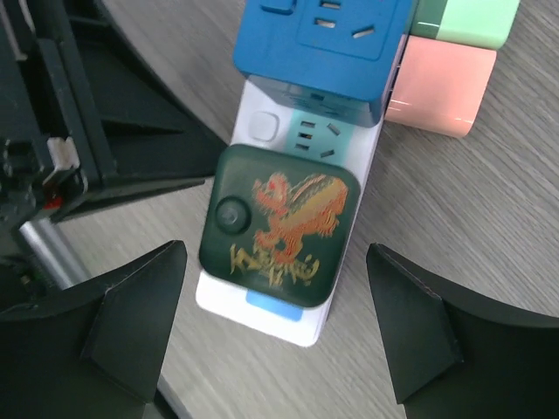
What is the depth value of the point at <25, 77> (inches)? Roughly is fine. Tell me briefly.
Approximately 4in.
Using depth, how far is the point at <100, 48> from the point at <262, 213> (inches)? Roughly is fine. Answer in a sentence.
It comes to 4in.
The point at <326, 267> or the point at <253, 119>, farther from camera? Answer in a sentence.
The more distant is the point at <253, 119>.
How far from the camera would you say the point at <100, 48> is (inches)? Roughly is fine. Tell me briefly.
5in from the camera.
